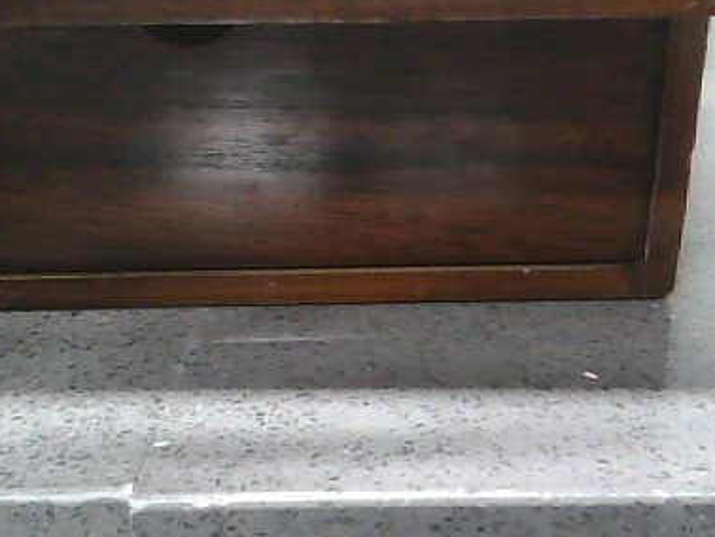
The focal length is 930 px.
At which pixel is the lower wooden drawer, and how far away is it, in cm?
(460, 142), 32.5 cm
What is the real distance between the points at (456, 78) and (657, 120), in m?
0.072
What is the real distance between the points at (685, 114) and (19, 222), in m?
0.238
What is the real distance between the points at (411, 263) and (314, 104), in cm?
6.7
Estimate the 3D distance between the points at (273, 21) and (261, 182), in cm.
11.1
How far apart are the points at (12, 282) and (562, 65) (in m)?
0.212
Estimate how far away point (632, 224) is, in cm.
33.7
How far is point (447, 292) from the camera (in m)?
0.346
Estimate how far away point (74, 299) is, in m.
0.344
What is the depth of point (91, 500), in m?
0.241
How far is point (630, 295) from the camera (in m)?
0.345
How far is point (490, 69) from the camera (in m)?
0.317
